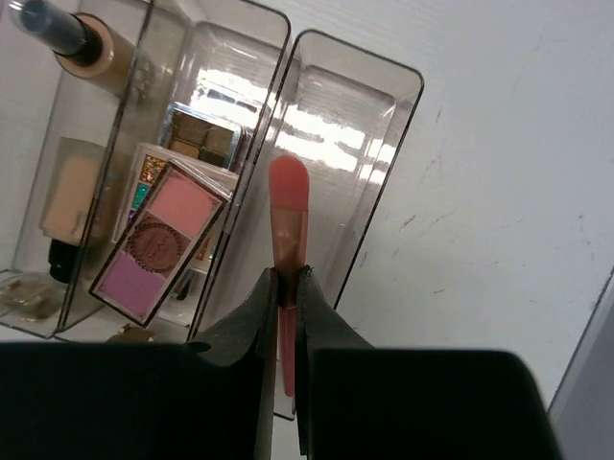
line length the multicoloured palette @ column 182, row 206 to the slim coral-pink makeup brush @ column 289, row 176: 13.1 cm
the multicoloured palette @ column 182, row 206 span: 10.7 cm
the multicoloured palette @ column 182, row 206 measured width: 4.5 cm
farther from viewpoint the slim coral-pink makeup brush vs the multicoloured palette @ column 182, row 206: The multicoloured palette
